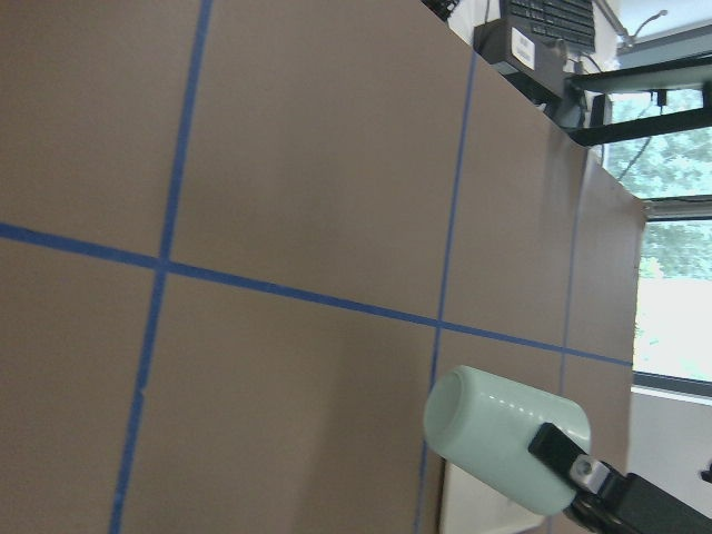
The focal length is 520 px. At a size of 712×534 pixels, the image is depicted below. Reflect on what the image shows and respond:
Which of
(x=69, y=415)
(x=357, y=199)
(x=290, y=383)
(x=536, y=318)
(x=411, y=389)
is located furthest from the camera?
(x=536, y=318)

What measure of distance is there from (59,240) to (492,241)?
1.949 feet

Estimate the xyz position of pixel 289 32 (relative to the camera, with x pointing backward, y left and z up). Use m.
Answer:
(-0.519, 0.067, 0.238)

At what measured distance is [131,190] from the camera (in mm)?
417

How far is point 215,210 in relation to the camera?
0.469 m

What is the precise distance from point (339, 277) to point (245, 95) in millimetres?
214

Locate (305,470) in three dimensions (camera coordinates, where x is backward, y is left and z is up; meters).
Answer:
(-0.551, 0.054, -0.214)

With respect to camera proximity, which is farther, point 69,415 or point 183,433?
point 183,433

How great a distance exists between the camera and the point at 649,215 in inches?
51.22

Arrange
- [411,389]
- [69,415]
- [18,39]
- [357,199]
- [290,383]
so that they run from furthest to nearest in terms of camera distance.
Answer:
1. [411,389]
2. [357,199]
3. [290,383]
4. [69,415]
5. [18,39]

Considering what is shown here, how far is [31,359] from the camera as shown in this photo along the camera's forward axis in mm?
371

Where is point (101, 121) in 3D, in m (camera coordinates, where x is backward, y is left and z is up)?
(-0.399, 0.197, 0.114)

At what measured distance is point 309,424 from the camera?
0.553 m

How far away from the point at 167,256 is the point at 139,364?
9.2 cm

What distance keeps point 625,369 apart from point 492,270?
63.7 centimetres

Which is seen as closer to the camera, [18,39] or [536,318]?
[18,39]

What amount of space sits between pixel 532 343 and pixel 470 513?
299 mm

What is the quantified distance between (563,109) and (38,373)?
1013 mm

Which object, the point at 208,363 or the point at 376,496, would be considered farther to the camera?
the point at 376,496

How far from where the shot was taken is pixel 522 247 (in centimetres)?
85.9

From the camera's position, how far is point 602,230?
3.586 ft

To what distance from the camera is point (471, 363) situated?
76.3cm

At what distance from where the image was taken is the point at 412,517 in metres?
0.676
